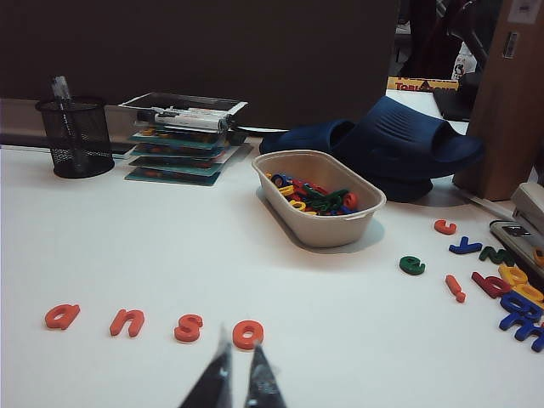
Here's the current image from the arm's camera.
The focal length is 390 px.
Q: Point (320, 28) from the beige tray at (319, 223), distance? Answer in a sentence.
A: The distance of point (320, 28) from the beige tray at (319, 223) is about 38.7 centimetres.
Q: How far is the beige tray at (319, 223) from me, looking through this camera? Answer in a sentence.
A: The distance from the camera to the beige tray at (319, 223) is 38.3 centimetres.
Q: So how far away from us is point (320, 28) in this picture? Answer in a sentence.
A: Looking through the camera, point (320, 28) is about 62.5 centimetres away.
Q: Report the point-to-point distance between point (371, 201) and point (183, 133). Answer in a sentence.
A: The straight-line distance between point (371, 201) and point (183, 133) is 31.2 centimetres.
